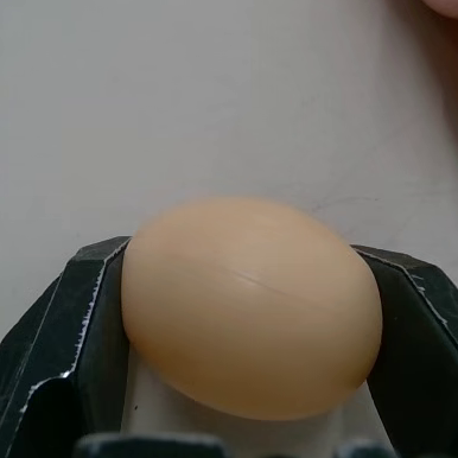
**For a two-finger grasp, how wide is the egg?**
4.4 cm

